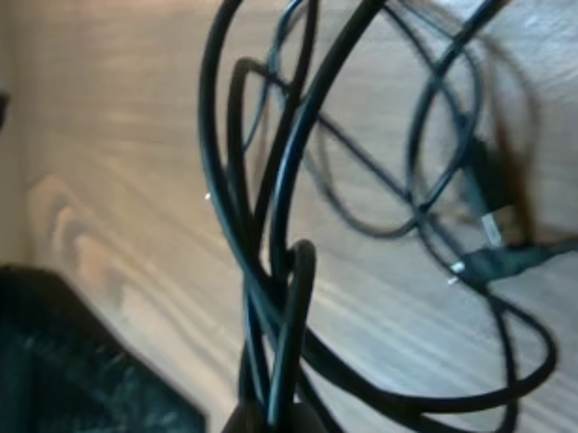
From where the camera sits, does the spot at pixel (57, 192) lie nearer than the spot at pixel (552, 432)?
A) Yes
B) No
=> B
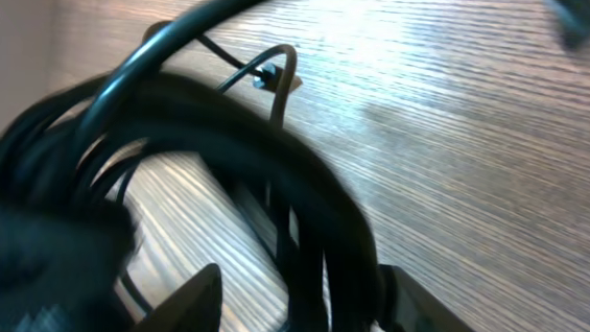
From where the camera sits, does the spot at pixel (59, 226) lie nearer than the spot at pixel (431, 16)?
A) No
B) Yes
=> B
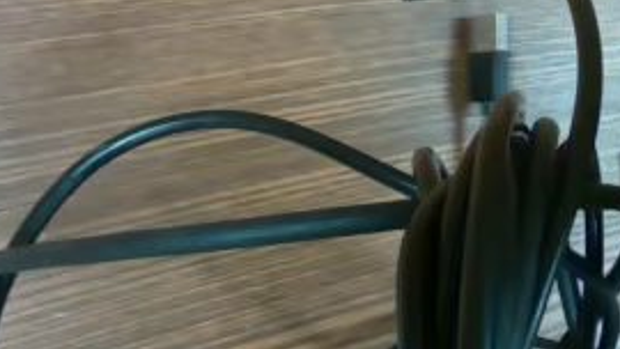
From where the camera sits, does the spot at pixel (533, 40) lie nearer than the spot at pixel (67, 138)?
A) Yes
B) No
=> B
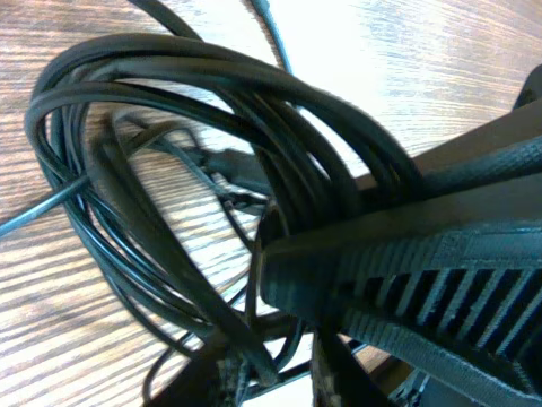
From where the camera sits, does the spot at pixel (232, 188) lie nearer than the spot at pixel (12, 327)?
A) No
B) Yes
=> A
